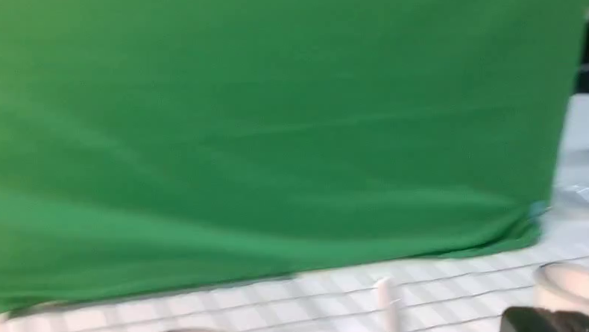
In camera coordinates, the surface at [385, 105] has a depth of 73.2 cm.
The distance from the camera to the surface at [450, 195] is 82.2 cm.
From where the picture was taken, the surface at [44, 304] is about 62.9 cm away.
The camera depth at the surface at [396, 42] is 70.8 cm.
